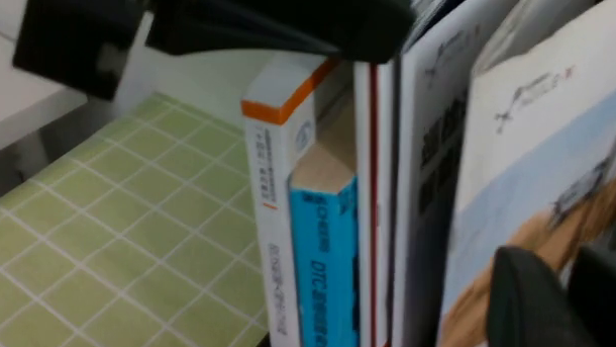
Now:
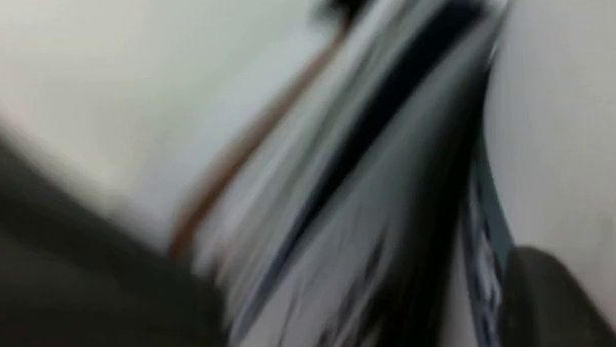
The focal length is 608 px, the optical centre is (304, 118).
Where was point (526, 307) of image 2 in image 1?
on the gripper
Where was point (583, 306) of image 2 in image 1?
on the gripper
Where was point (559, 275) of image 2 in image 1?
on the gripper
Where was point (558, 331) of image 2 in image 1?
on the gripper
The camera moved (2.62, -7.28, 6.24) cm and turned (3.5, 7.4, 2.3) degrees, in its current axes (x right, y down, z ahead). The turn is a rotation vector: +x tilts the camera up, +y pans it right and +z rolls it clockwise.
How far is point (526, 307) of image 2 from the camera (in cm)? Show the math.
Match in image 1: it moves with the camera, so can't triangulate
Estimated depth ≈ 9.4 cm
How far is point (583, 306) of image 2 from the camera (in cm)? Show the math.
Match in image 1: it moves with the camera, so can't triangulate
Estimated depth ≈ 8.9 cm
